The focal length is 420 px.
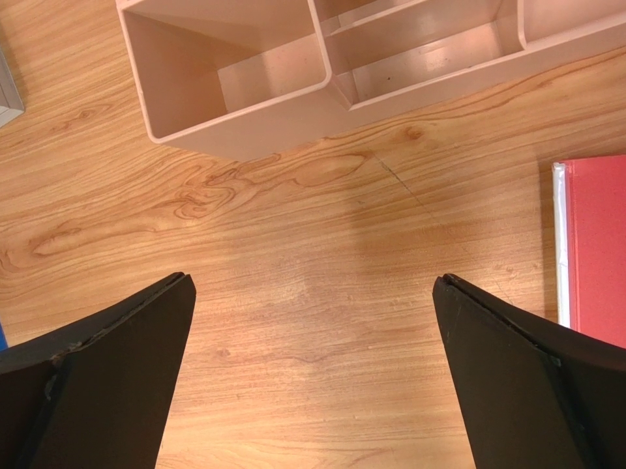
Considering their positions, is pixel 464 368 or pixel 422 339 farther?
pixel 422 339

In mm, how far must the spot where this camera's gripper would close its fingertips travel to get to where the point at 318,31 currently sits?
94

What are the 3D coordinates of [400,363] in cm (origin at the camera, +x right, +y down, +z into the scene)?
(5.1, 7.6, 24.7)

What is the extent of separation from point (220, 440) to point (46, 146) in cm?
24.3

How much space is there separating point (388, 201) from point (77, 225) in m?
0.22

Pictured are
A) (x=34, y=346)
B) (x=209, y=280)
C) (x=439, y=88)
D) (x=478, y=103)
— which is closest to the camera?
(x=34, y=346)

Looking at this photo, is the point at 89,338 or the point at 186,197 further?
the point at 186,197

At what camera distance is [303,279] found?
0.26 m

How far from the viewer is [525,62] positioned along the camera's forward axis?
19.5 cm

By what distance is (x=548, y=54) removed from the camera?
0.19 meters

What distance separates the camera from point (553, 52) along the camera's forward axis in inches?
7.44

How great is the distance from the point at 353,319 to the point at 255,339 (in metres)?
0.07

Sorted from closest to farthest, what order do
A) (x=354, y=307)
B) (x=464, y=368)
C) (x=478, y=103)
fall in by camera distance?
(x=464, y=368), (x=478, y=103), (x=354, y=307)

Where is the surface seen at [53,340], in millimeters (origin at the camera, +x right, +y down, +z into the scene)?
(-55, 22, 88)

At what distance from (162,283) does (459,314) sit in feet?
0.30

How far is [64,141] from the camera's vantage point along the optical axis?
0.984ft

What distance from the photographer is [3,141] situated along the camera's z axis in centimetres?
31.4

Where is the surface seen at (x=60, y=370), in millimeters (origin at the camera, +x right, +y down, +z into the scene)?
(-45, 25, 75)

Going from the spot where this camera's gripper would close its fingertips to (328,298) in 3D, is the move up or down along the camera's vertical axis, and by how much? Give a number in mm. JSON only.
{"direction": "down", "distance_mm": 22}

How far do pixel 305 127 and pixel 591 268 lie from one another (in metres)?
0.16

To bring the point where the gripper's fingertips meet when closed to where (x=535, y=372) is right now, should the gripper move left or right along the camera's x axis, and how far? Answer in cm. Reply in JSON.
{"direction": "right", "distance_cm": 4.4}

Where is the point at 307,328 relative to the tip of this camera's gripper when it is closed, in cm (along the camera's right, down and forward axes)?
(-0.3, 4.2, 11.2)

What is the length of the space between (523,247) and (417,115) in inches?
3.66

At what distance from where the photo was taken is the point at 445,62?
22.1 cm

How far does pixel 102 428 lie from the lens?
0.09 meters

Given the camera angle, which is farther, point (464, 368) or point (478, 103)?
point (478, 103)

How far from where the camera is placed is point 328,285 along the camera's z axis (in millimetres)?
256
